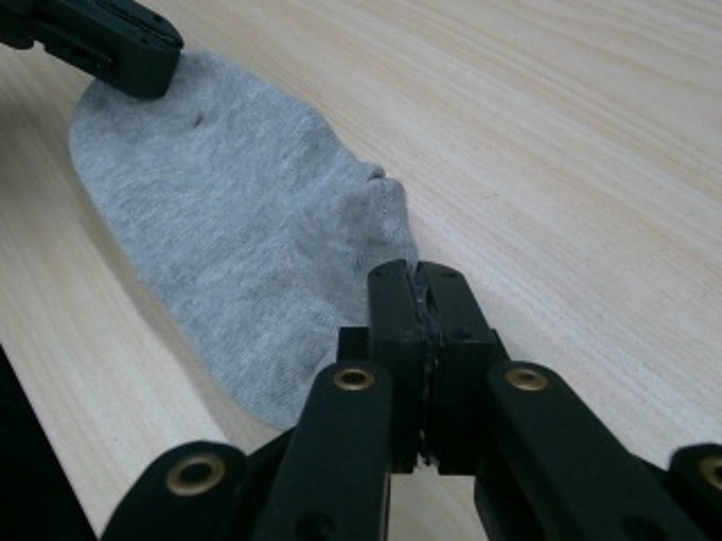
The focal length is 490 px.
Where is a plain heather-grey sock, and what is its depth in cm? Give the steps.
Pixel: (256, 219)
Opposite edges: (158, 293), (315, 113)
Apparent span = sqrt((315 - 158)^2 + (293 - 113)^2) = 239 px
True span: about 8.5 cm
Distance = focal length * true span / apparent span = 490 * 8.5 / 239 = 17.4 cm
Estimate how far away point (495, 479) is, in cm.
7.0
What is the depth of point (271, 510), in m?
0.048
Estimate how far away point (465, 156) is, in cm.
18.6
